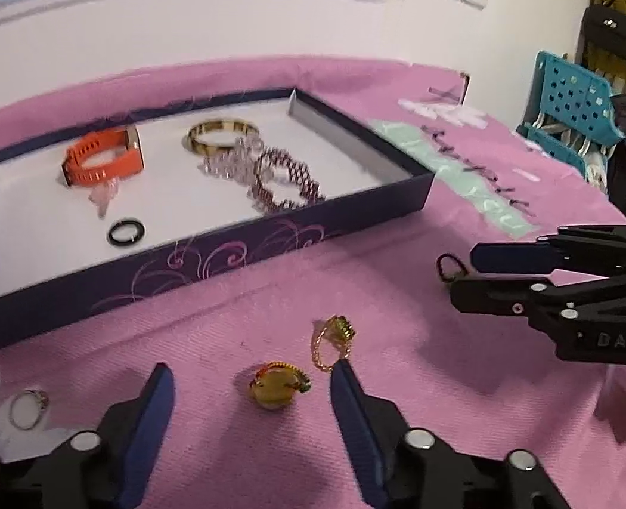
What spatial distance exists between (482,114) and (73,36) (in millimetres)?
560

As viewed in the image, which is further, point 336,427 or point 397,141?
point 397,141

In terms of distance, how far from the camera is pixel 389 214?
0.788ft

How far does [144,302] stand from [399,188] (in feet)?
0.54

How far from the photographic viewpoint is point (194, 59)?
360 mm

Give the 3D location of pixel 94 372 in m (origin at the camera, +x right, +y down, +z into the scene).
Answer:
(-0.092, 0.051, 0.131)

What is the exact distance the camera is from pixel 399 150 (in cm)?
26.8

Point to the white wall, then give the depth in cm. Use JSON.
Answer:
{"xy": [141, 33], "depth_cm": 30.6}

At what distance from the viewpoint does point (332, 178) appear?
27.6 centimetres

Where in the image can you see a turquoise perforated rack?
[570, 99]

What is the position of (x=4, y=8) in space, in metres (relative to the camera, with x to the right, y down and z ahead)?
(-0.276, -0.249, 0.194)

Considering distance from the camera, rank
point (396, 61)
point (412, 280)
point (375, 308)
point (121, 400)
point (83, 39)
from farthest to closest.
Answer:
point (396, 61)
point (83, 39)
point (412, 280)
point (375, 308)
point (121, 400)

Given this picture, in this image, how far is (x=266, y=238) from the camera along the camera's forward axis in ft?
0.61

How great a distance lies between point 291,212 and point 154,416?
122 mm

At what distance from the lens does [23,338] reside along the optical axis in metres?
0.13

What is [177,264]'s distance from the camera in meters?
0.16

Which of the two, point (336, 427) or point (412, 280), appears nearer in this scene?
point (336, 427)

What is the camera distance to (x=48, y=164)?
0.24m

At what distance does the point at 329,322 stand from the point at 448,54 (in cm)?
62.1
